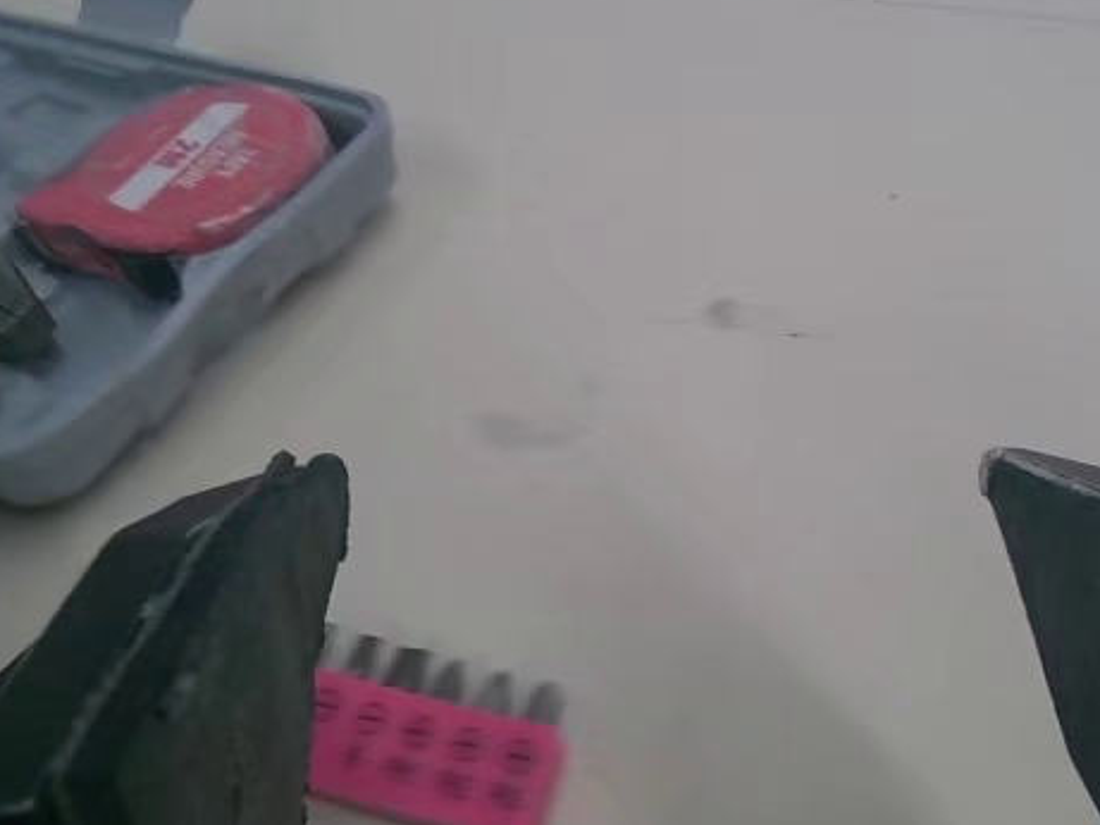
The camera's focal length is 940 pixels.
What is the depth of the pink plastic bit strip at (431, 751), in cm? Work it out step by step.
Actual span: about 1.6 cm
Edge pixels: (413, 823), (444, 701)
Span in pixels = sqrt((444 - 413)^2 + (823 - 701)^2) = 126 px
Depth = focal length * actual span / span in pixels = 940 * 1.6 / 126 = 11.9 cm
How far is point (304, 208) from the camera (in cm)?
19.5
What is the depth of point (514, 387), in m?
0.17
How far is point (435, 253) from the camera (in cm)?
19.9
